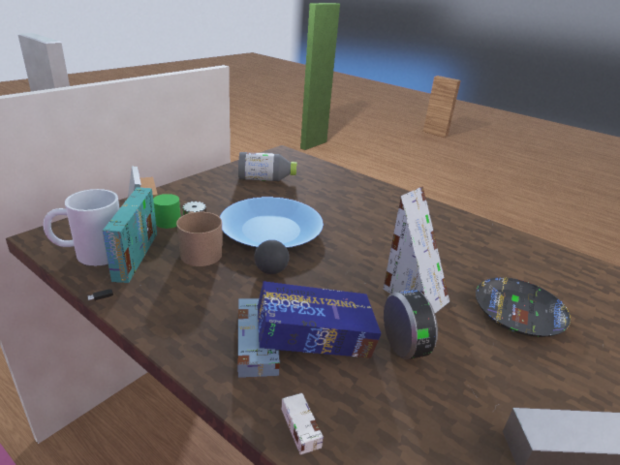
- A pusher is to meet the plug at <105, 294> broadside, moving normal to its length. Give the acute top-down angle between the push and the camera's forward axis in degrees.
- 31°
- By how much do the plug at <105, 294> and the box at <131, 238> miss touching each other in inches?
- 0.9 inches
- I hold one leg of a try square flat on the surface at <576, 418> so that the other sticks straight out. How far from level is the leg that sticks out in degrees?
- 90°
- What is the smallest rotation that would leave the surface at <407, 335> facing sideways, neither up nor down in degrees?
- 0°
